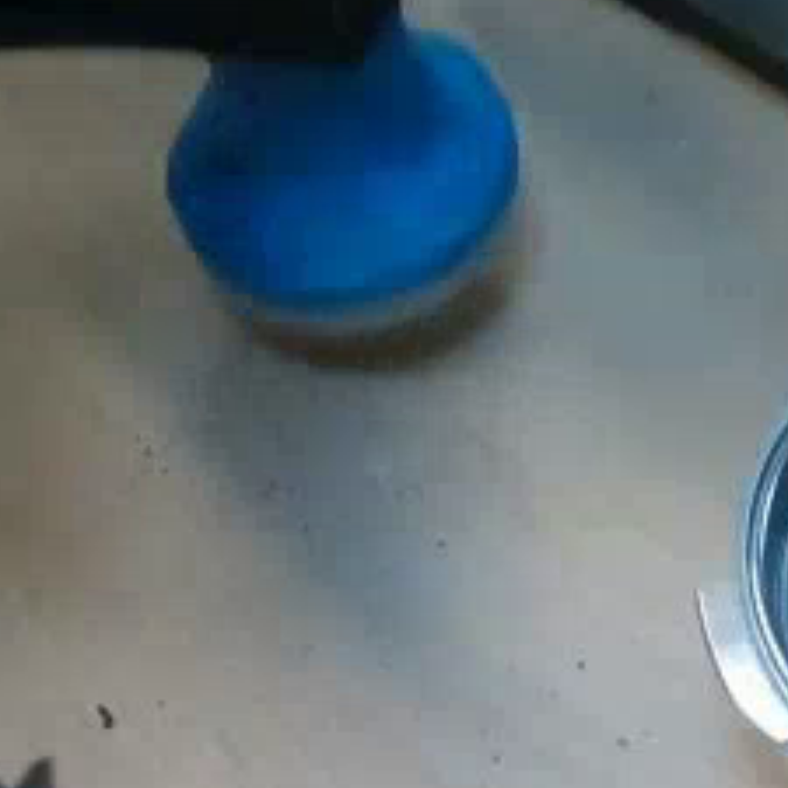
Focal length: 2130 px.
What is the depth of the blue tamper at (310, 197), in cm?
30.7
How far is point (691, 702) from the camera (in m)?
0.298
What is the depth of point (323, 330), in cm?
31.2
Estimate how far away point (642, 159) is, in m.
0.341
